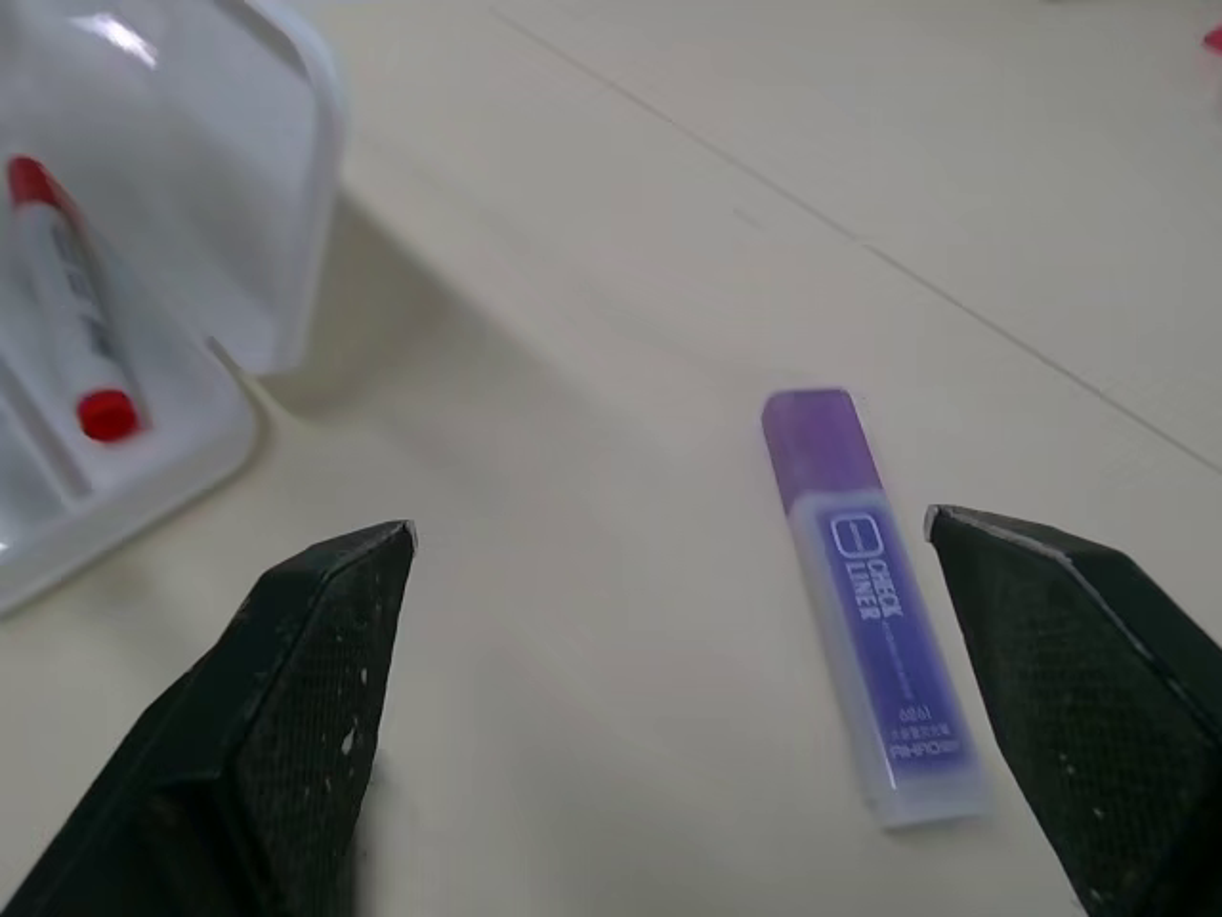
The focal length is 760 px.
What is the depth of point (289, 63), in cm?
15.3
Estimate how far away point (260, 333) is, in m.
0.211
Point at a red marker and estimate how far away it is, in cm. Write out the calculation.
Location: (83, 342)
Edge pixels: (43, 307), (93, 290)
Size in the image = √((93 - 43)² + (307 - 290)²) = 53 px
Real size ≈ 1.5 cm
Depth = focal length × real size / size in the image = 760 × 1.5 / 53 = 21.5 cm
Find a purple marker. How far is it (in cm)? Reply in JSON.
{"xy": [913, 755], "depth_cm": 15.8}
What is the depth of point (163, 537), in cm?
18.6
